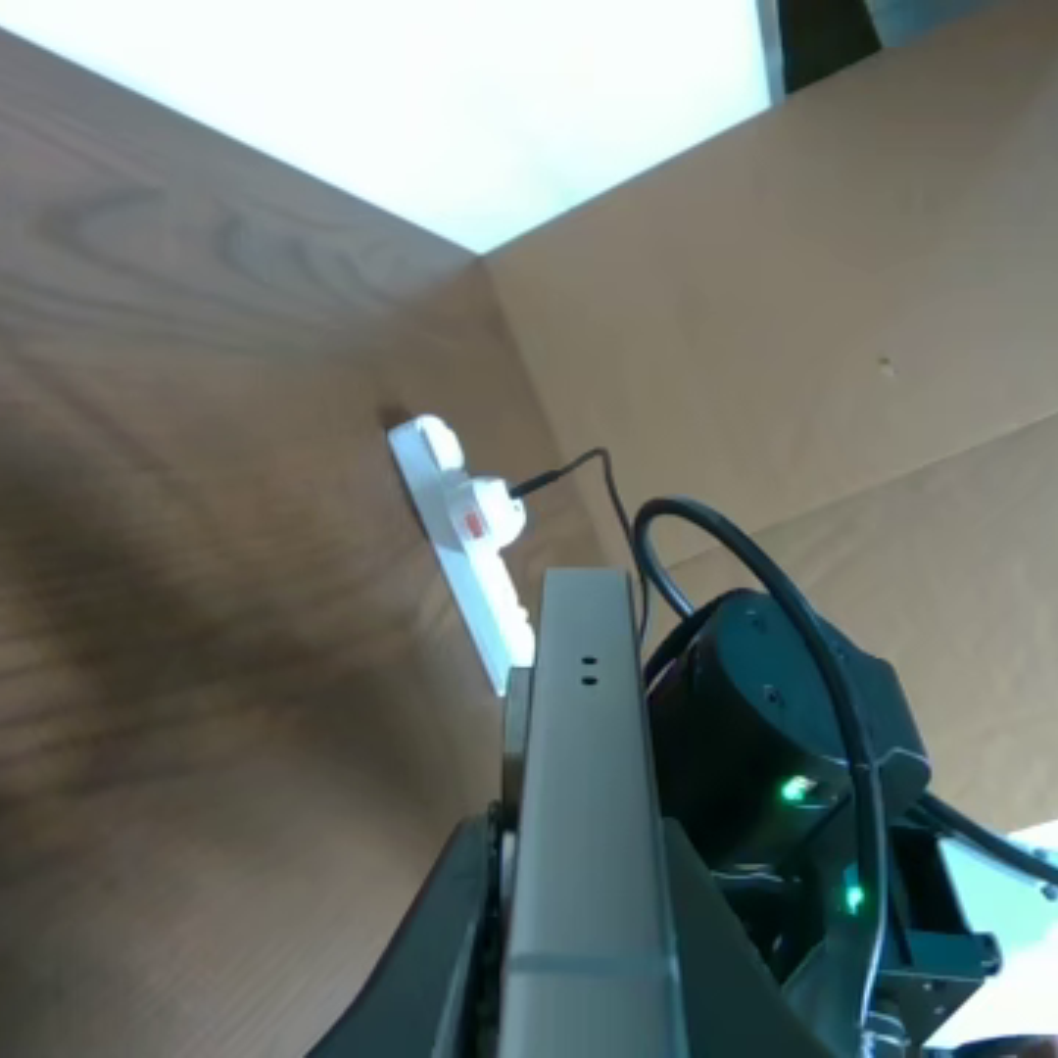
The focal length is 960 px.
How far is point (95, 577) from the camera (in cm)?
37.1
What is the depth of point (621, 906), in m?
0.074
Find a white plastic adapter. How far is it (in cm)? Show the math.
Position in the image: (471, 515)
Endpoints: (442, 563), (520, 529)
Apparent size = sqrt((520 - 442)^2 + (563 - 529)^2) = 85 px
True size: about 6.0 cm
Distance = focal length * true size / apparent size = 960 * 6.0 / 85 = 67.8 cm
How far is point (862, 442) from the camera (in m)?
1.007
